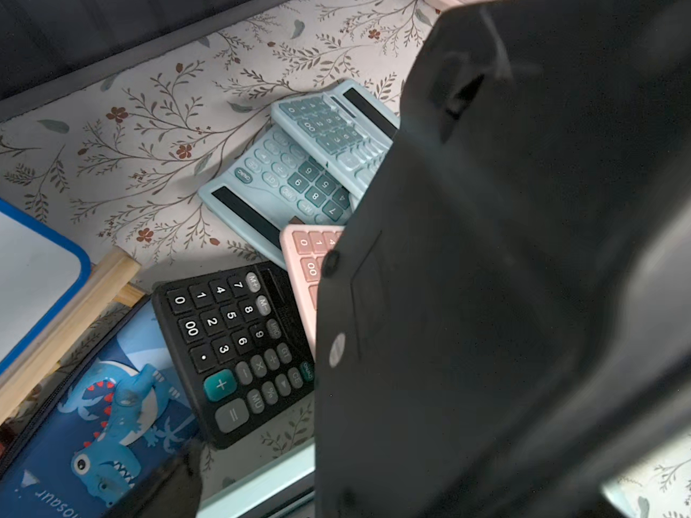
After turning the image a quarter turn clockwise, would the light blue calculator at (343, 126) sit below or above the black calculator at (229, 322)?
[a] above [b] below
b
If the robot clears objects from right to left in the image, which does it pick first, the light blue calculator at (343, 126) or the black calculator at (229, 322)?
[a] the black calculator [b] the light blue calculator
b
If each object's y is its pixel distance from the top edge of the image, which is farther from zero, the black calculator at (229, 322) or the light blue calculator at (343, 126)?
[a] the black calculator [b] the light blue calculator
a
